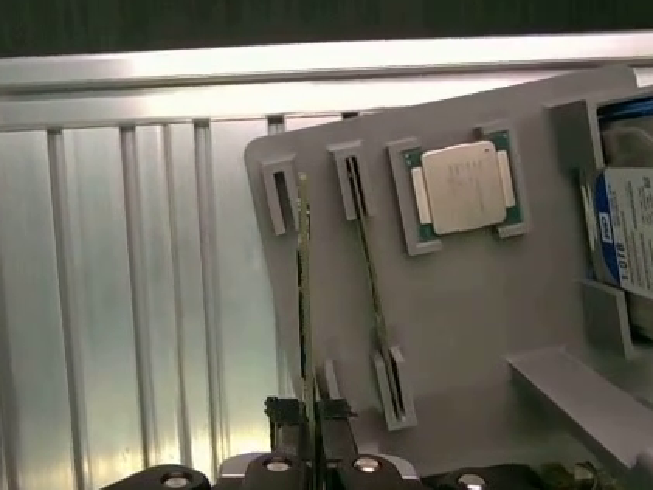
[INFO] distance camera to the grey holder at pixel column 487, row 318: 33 centimeters
[INFO] nearer the camera, the spot at column 638, row 104 or the spot at column 373, row 346: the spot at column 638, row 104
[INFO] the spot at column 98, row 56 depth estimate: 31 centimeters
[INFO] the spot at column 143, row 357 z distance from camera: 33 centimeters
[INFO] camera depth of the spot at column 390, row 162: 32 centimeters
[INFO] Distance (the grey holder at pixel column 487, row 318, the spot at column 143, row 357): 19 centimeters
